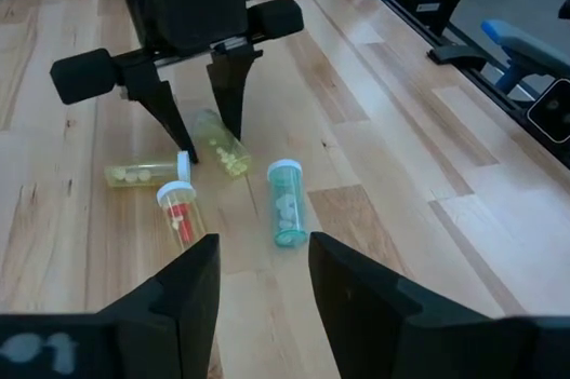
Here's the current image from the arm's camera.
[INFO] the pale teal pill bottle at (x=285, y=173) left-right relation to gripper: Right.
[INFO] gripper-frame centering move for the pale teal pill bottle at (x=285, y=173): Right 3 cm, then down 2 cm.
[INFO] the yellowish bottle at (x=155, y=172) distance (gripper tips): 18 cm.
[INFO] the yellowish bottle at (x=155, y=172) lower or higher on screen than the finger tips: Higher.
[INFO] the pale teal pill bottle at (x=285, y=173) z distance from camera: 26 cm.
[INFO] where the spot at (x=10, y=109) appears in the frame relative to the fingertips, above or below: Above.
